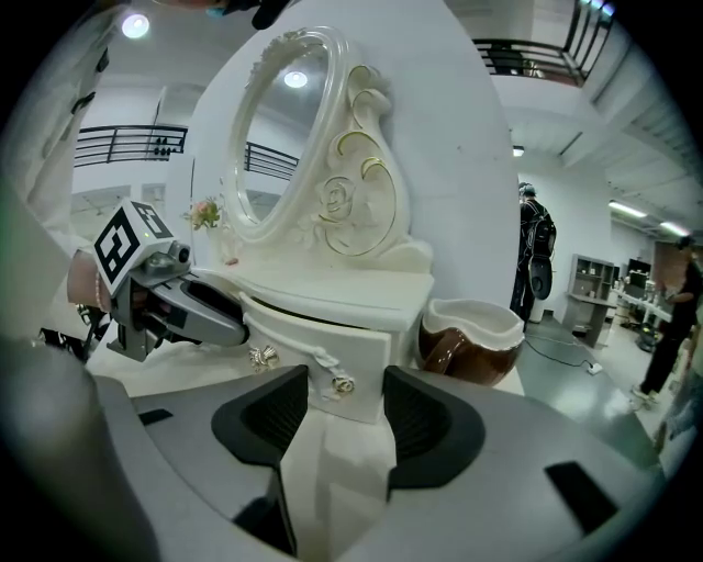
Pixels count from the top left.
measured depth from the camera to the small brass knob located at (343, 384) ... 9.6 cm
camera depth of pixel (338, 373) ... 9.5 cm
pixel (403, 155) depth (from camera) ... 18.4 cm
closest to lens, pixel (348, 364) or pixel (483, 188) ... Pixel (348, 364)
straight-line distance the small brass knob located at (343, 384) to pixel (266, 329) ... 6.8 cm
